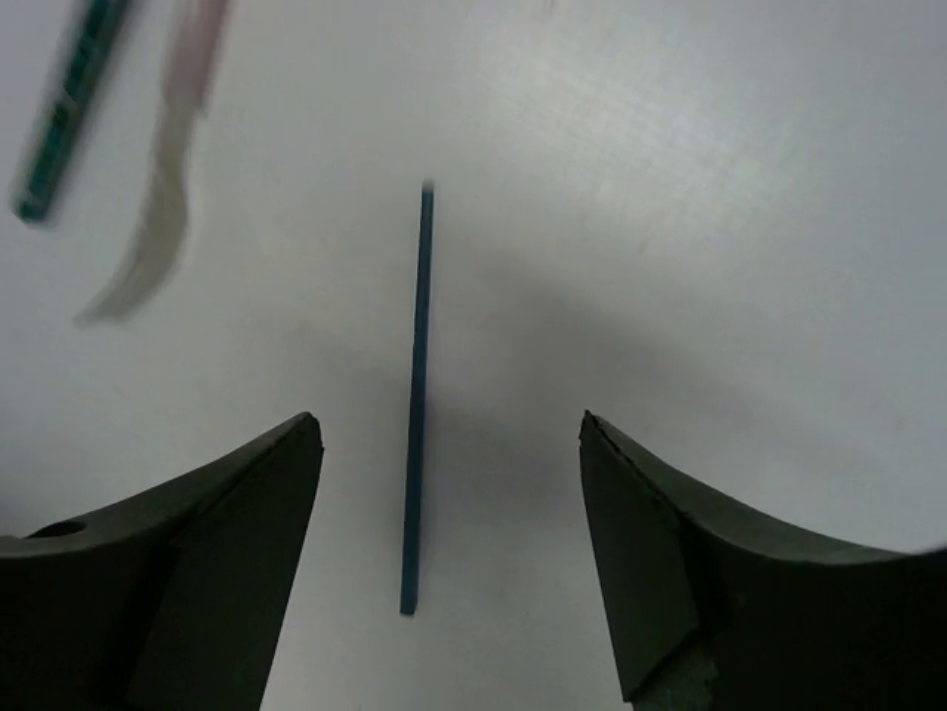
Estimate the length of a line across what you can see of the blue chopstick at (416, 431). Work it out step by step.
Actual size ~ 18.8 cm
Opposite edges: (408, 615), (429, 183)
Apparent size = sqrt((429 - 408)**2 + (615 - 183)**2) = 433 px
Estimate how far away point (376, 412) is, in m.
0.241
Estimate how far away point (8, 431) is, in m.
0.273
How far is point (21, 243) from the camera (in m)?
0.246
